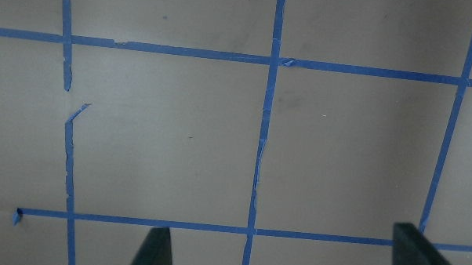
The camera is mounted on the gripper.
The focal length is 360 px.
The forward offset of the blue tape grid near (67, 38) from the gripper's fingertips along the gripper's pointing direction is 0.27 m.
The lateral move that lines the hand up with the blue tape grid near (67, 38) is 0.23 m left.
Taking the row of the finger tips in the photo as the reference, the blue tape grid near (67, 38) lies above it.
